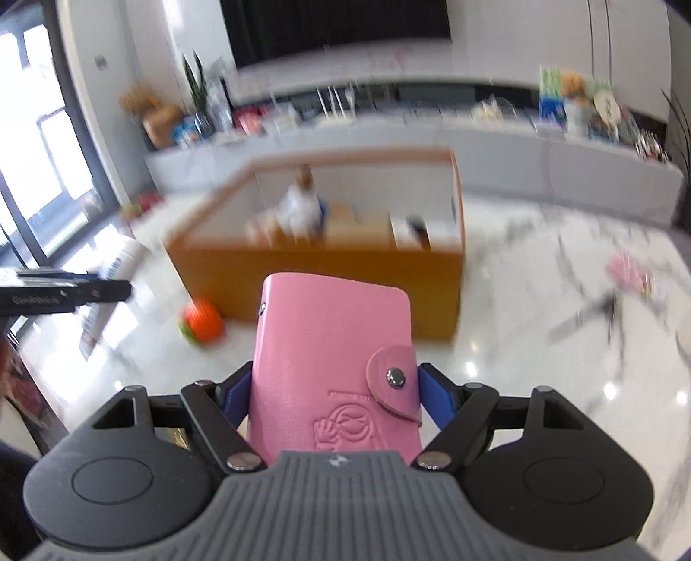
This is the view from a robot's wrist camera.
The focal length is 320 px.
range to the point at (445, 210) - 423 mm
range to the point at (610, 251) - 348 mm
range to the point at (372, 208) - 453 mm
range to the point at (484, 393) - 88 mm
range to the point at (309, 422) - 104 mm
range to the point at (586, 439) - 53 mm
